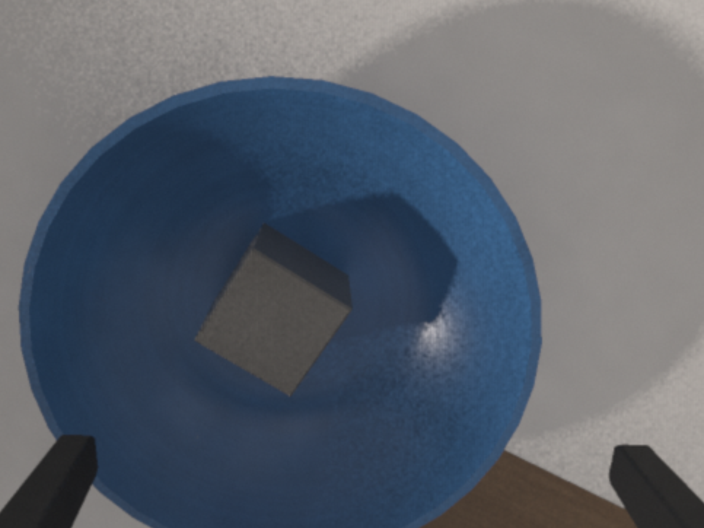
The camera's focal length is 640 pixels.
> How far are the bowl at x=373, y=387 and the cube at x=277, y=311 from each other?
About 5.9 cm.
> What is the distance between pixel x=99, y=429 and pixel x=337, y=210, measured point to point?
Approximately 10.2 cm.
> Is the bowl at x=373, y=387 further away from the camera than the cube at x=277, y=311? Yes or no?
yes
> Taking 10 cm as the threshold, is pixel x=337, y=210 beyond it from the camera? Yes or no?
yes
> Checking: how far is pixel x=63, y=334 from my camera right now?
I'd say 18.8 cm.
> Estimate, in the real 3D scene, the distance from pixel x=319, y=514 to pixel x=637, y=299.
It comes to 13.1 cm.
